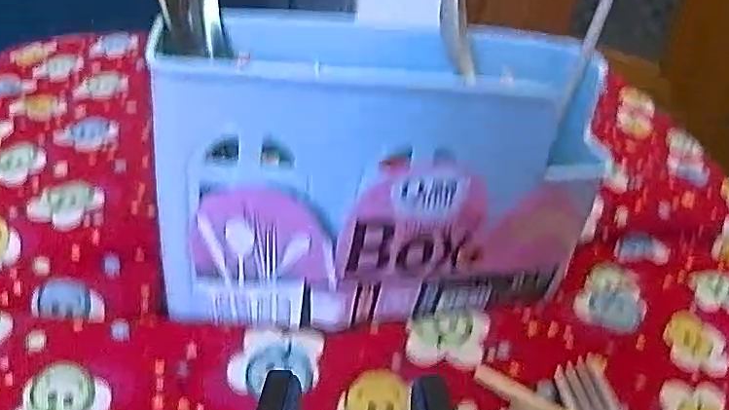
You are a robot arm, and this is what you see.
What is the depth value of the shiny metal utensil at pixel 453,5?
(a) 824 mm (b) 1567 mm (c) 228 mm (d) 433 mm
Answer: (c)
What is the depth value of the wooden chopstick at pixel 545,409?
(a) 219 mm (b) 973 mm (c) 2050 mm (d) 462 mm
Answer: (a)
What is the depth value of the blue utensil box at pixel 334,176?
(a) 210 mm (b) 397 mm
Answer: (a)
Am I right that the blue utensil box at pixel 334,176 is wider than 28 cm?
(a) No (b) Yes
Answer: (a)
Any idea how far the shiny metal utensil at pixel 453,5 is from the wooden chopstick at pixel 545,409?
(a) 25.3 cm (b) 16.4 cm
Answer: (b)
